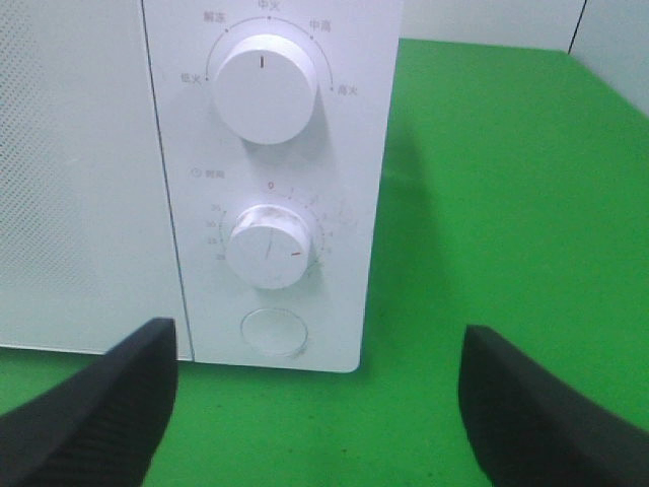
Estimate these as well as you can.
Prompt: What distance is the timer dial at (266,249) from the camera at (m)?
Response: 0.218 meters

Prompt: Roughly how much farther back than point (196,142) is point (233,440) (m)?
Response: 0.053 meters

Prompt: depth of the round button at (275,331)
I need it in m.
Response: 0.263 meters

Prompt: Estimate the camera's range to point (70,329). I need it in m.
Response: 0.275 meters

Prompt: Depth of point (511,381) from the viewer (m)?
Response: 0.097 meters

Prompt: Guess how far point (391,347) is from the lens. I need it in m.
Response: 0.321 meters

